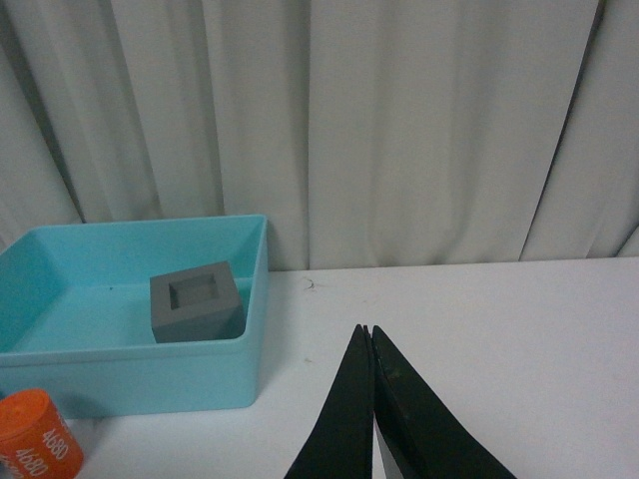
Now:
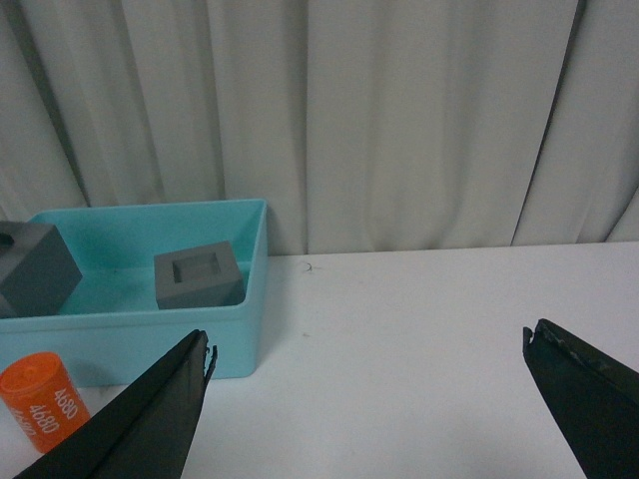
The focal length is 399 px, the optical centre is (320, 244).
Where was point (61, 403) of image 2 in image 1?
[50, 444]
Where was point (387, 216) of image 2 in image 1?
[392, 230]
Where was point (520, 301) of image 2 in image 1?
[531, 322]
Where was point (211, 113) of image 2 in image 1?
[208, 126]
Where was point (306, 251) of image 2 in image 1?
[307, 267]
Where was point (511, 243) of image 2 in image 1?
[520, 258]
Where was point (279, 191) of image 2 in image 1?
[279, 205]
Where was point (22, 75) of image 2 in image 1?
[9, 87]
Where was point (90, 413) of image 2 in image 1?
[83, 451]
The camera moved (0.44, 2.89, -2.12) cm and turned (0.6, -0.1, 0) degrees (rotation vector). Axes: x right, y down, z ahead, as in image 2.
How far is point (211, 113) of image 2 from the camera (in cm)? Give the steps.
Match in image 1: (208, 126)
Lens distortion: small
With the camera's turn undone = (208, 126) rotated by (-0.6, 0.1, 0) degrees = (209, 131)
Disparity in y = 131 - 113 = 18 px
Pixels from centre = 131 - 244 = -113 px
Depth = (focal length × move down - pixels from centre × move ahead) / disparity = (399 × 2.89 - (-113) × (-2.12)) / 18 = (1153.11 - 239.56) / 18 = 913.55 / 18 = 50.8 cm
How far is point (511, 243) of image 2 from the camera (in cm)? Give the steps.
Match in image 1: (520, 258)
Lens distortion: small
With the camera's turn undone = (520, 258) rotated by (-0.6, 0.1, 0) degrees = (521, 262)
Disparity in y = 262 - 243 = 19 px
Pixels from centre = 262 - 244 = 18 px
Depth = (focal length × move down - pixels from centre × move ahead) / disparity = (399 × 2.89 - 18 × (-2.12)) / 19 = (1153.11 - (-38.16)) / 19 = 1191.27 / 19 = 62.7 cm
